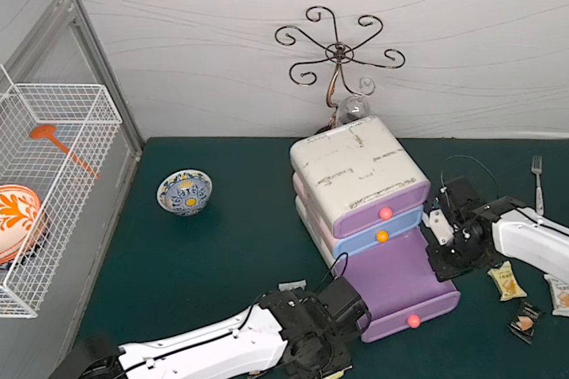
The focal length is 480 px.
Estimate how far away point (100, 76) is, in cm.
106.3
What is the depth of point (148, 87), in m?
1.12
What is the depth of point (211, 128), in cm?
121.9
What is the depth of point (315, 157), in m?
0.90
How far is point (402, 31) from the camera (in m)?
1.01
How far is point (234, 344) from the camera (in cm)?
52.4
